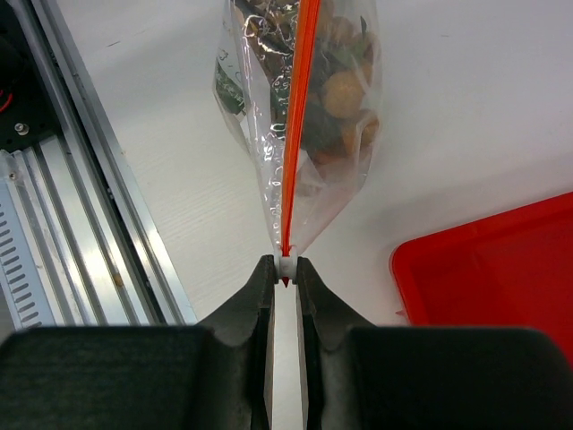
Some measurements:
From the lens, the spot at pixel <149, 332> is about 3.4 cm away.
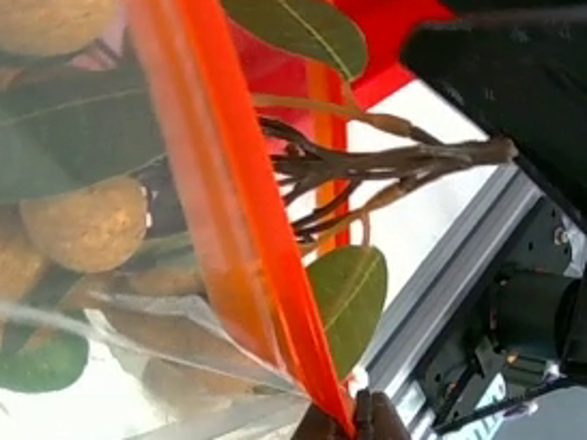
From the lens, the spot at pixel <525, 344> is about 58.5 cm away.
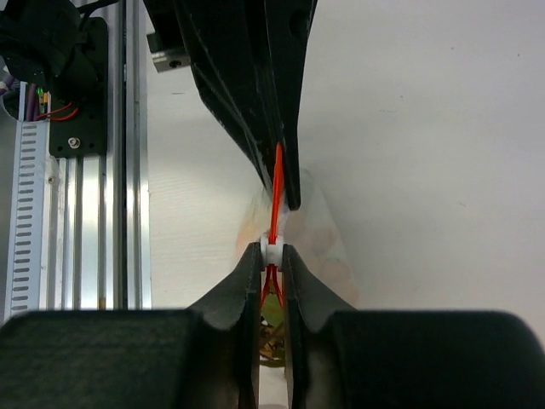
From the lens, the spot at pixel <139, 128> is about 43.5 cm away.
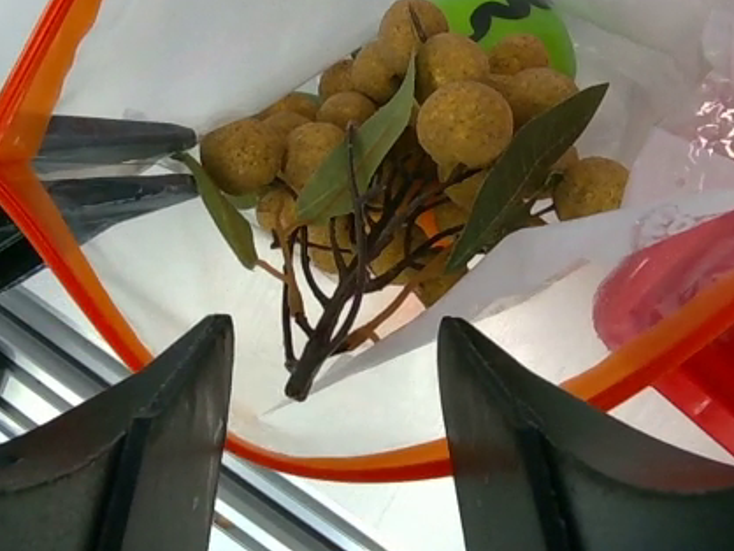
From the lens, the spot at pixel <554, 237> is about 17.7 cm away.
